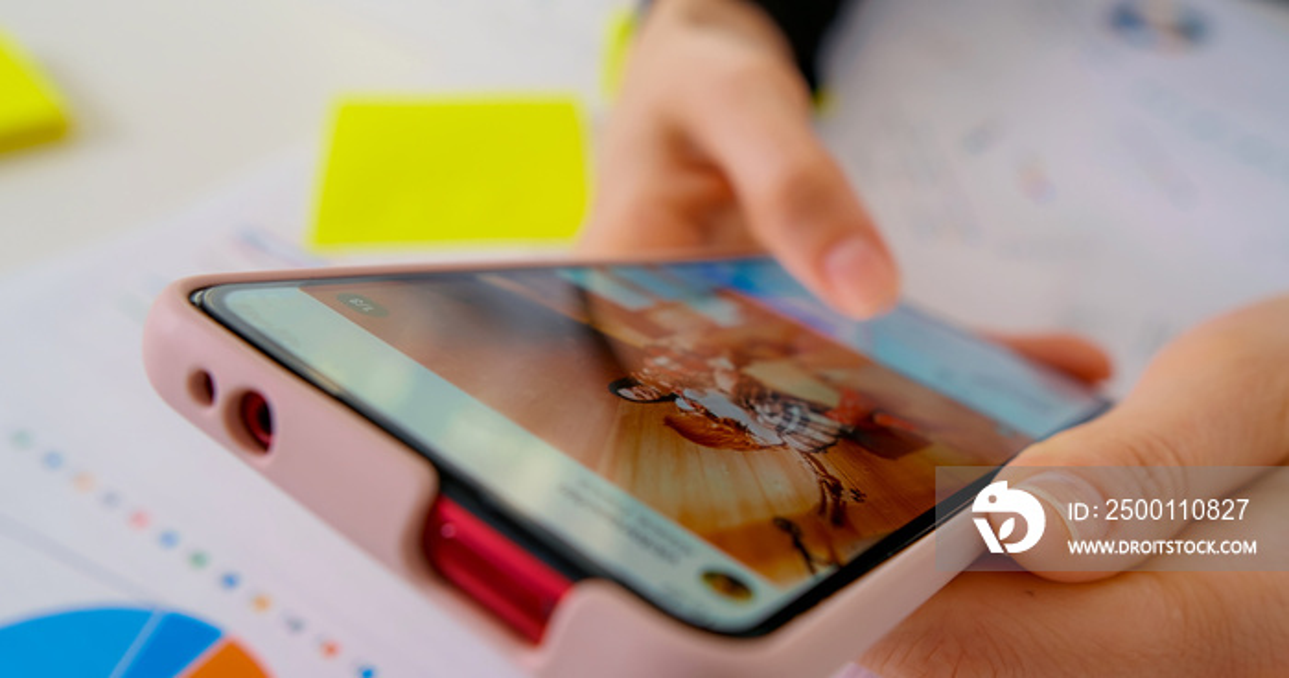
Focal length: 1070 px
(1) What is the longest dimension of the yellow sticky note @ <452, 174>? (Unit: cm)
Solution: 7.3 cm.
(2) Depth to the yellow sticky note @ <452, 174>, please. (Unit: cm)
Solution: 29.5 cm.
